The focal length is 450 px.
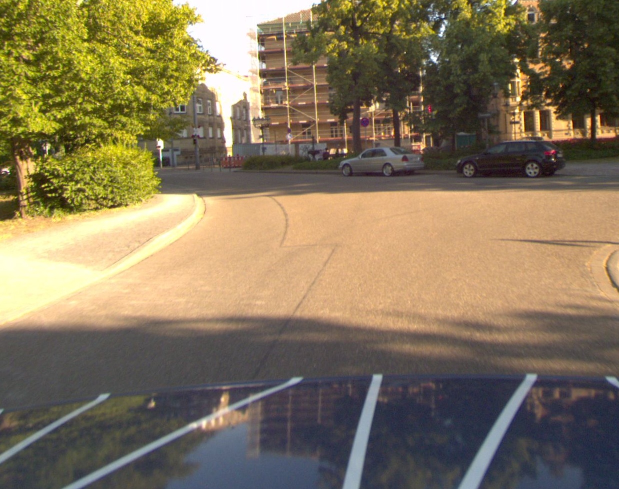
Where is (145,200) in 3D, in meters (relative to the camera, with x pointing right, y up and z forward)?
(-4.80, 1.43, 14.60)

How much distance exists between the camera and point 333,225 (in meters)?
9.62

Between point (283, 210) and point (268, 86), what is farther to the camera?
point (268, 86)

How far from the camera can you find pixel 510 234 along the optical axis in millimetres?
7671

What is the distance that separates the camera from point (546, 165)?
589 inches

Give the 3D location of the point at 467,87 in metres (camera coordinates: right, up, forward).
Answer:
(8.02, 7.80, 21.21)

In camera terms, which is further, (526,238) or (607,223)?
(607,223)

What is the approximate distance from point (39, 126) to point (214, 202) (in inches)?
294

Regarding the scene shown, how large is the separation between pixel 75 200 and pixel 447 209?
29.6 ft

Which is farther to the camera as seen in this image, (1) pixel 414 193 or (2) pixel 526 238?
(1) pixel 414 193

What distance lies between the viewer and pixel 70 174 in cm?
1195

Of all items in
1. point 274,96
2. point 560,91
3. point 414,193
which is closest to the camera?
point 414,193

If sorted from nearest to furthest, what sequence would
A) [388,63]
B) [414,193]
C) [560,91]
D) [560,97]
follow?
[414,193] → [560,91] → [560,97] → [388,63]

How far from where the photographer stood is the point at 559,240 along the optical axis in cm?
711

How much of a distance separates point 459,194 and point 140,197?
9.13m

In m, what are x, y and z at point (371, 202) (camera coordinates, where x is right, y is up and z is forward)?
(1.78, 1.15, 12.58)

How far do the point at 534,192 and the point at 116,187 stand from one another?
11.3 m

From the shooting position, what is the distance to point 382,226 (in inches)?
358

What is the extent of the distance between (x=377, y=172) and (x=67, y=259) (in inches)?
590

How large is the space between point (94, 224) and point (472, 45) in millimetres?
19061

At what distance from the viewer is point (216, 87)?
7316cm

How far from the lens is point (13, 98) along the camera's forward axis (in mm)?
8398

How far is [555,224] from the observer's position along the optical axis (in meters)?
8.18
